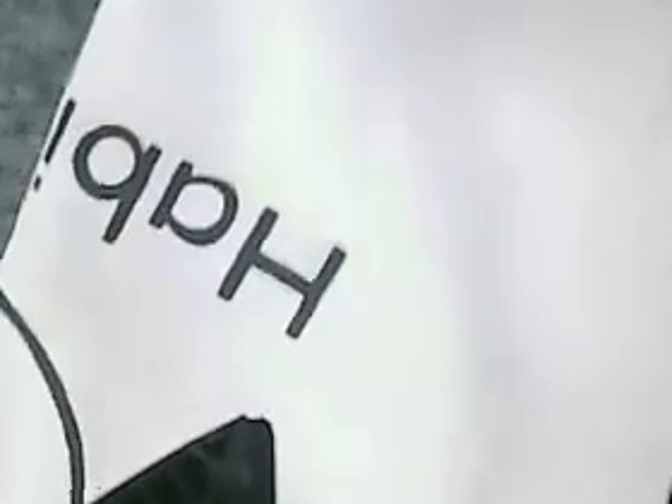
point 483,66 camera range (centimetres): 19.1
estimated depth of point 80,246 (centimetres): 20.6
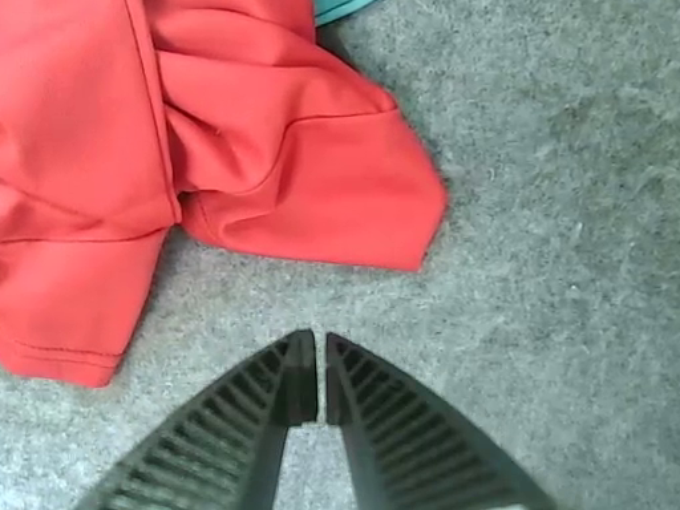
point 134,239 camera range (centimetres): 22.4
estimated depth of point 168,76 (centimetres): 19.9
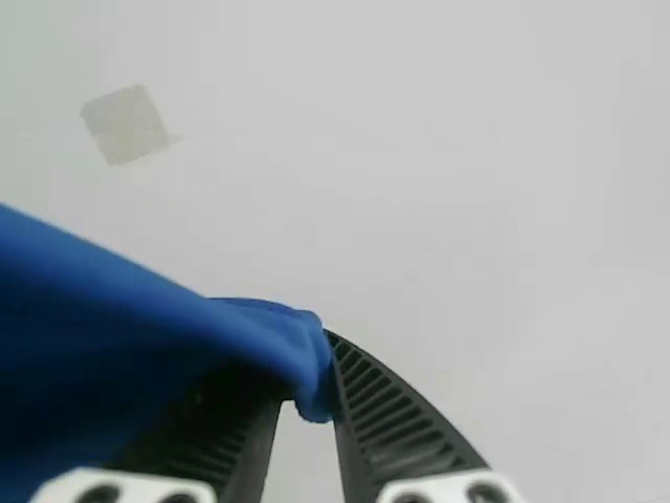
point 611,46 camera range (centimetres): 44.7
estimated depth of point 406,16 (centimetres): 43.2
